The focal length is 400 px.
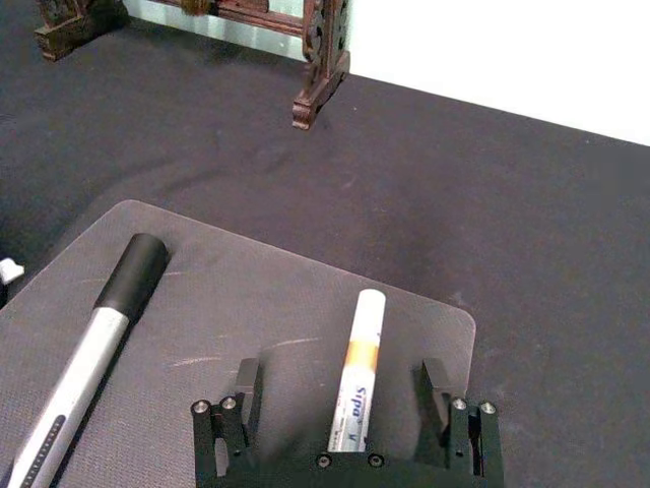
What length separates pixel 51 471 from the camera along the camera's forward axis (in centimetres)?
15.0

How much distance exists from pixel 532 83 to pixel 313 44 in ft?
0.582

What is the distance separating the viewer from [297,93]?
13.59 inches

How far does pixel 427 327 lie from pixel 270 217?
0.116m

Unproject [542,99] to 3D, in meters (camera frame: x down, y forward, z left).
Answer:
(-0.117, 0.320, -0.178)

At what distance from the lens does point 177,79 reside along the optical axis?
352mm

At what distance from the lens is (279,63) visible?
1.236 ft

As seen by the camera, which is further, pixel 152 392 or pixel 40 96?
pixel 40 96

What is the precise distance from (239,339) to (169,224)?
0.092 m

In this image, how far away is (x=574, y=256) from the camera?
0.796ft

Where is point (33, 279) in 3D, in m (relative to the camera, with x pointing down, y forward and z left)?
(0.019, 0.217, 0.159)

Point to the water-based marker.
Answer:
(358, 358)

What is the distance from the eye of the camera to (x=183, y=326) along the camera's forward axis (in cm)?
20.0

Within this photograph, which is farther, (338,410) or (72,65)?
(72,65)

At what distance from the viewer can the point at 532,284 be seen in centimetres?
22.9

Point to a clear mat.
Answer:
[255, 295]

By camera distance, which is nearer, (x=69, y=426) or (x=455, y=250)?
(x=69, y=426)

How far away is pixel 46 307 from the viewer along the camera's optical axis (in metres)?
0.203

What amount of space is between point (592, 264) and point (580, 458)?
0.381 feet
